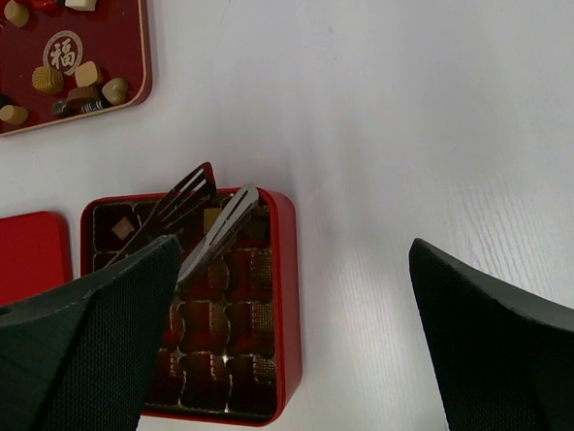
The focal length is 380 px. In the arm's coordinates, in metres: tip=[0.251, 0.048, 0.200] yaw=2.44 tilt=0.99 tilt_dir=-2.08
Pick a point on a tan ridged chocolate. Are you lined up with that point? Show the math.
Tan ridged chocolate: at (47, 79)
Where the gripper would land if lowered straight down: (357, 239)
Error right in the picture ≈ -0.326 m
Error up in the picture ≈ 0.169 m
Picture right, in the arm's axes = (cos(yaw), sin(yaw)) = (cos(2.44), sin(2.44)) = (-0.764, 0.645)
Picture up, in the arm's axes = (-sin(yaw), cos(yaw)) = (-0.645, -0.764)
Move = error right * picture right + error up * picture up = -0.326 * (-0.764, 0.645) + 0.169 * (-0.645, -0.764) = (0.140, -0.339) m
Target = tip + move = (0.251, 0.048) + (0.140, -0.339) = (0.391, -0.291) m
Length of the move = sqrt(0.140^2 + (-0.339)^2) = 0.367 m
Lined up (within 0.02 m)? 0.367 >= 0.02, so no
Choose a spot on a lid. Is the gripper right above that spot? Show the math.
Lid: at (28, 244)
Where the gripper would land if lowered straight down: (357, 239)
Error right in the picture ≈ -0.357 m
Error up in the picture ≈ -0.008 m
Picture right, in the arm's axes = (cos(yaw), sin(yaw)) = (cos(2.44), sin(2.44)) = (-0.764, 0.645)
Picture up, in the arm's axes = (-sin(yaw), cos(yaw)) = (-0.645, -0.764)
Move = error right * picture right + error up * picture up = -0.357 * (-0.764, 0.645) + (-0.008) * (-0.645, -0.764) = (0.278, -0.224) m
Target = tip + move = (0.251, 0.048) + (0.278, -0.224) = (0.529, -0.176) m
Length of the move = sqrt(0.278^2 + (-0.224)^2) = 0.357 m
Lined up (within 0.02 m)? 0.357 >= 0.02, so no
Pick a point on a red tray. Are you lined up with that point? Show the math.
Red tray: at (110, 37)
Where the gripper would land if lowered straight down: (357, 239)
Error right in the picture ≈ -0.263 m
Error up in the picture ≈ 0.215 m
Picture right, in the arm's axes = (cos(yaw), sin(yaw)) = (cos(2.44), sin(2.44)) = (-0.764, 0.645)
Picture up, in the arm's axes = (-sin(yaw), cos(yaw)) = (-0.645, -0.764)
Move = error right * picture right + error up * picture up = -0.263 * (-0.764, 0.645) + 0.215 * (-0.645, -0.764) = (0.062, -0.334) m
Target = tip + move = (0.251, 0.048) + (0.062, -0.334) = (0.313, -0.286) m
Length of the move = sqrt(0.062^2 + (-0.334)^2) = 0.340 m
Lined up (within 0.02 m)? 0.340 >= 0.02, so no
